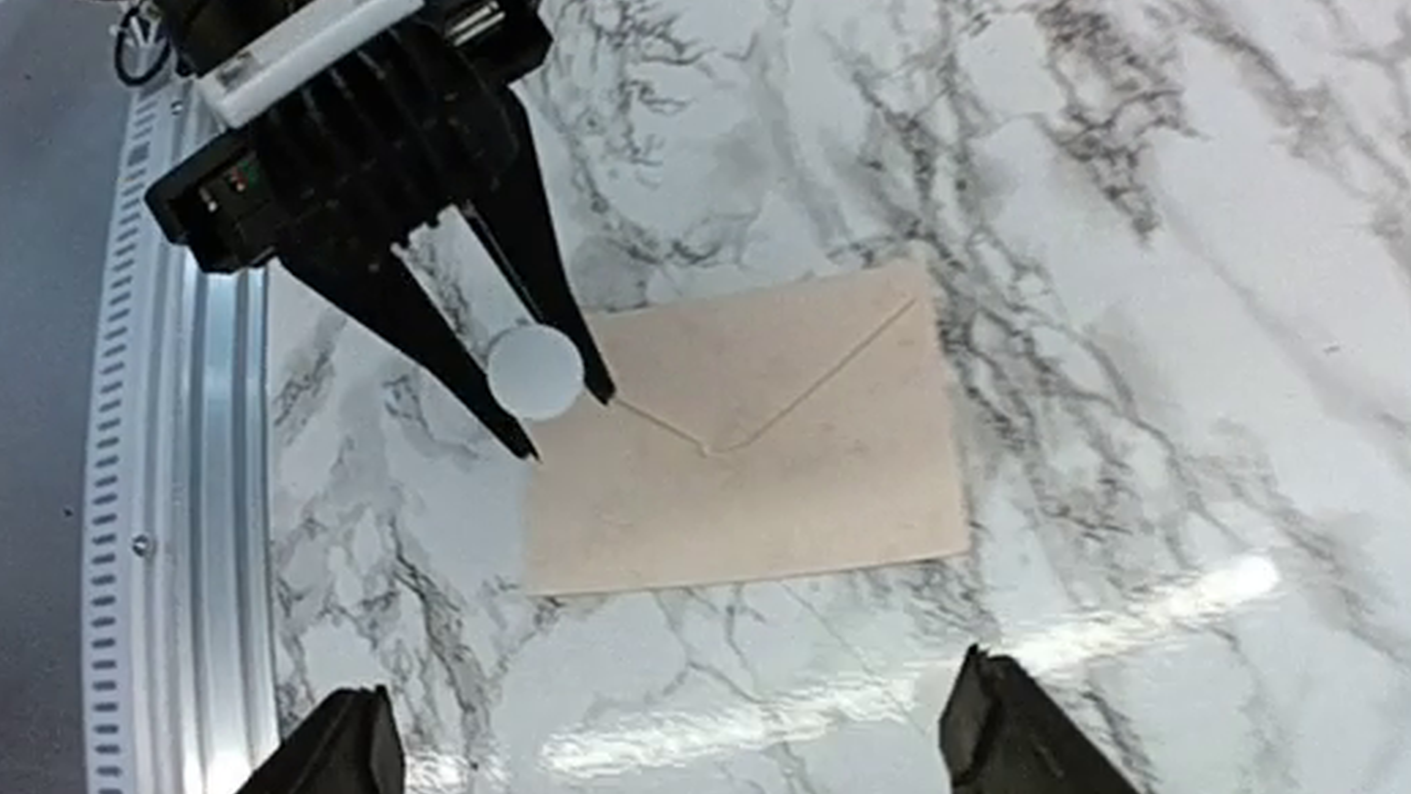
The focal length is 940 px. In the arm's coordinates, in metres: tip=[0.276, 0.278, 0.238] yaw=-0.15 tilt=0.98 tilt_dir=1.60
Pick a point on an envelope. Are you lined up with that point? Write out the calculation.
Envelope: pixel (776, 440)
Where the gripper would land if lowered vertically: (822, 729)
Offset right in the image ≈ -0.011 m
Offset up in the image ≈ 0.104 m
Image right, in the arm's axes = (cos(yaw), sin(yaw)) = (cos(-0.15), sin(-0.15)) = (0.989, -0.149)
Image up, in the arm's axes = (-sin(yaw), cos(yaw)) = (0.149, 0.989)
Move = offset right · image right + offset up · image up = -0.011 · (0.989, -0.149) + 0.104 · (0.149, 0.989) = (0.005, 0.104) m
Target = tip + move = (0.276, 0.278) + (0.005, 0.104) = (0.281, 0.382) m
Distance to move = √(0.005² + 0.104²) = 0.104 m
Lined up (within 0.02 m)? 0.104 ≥ 0.02, so no
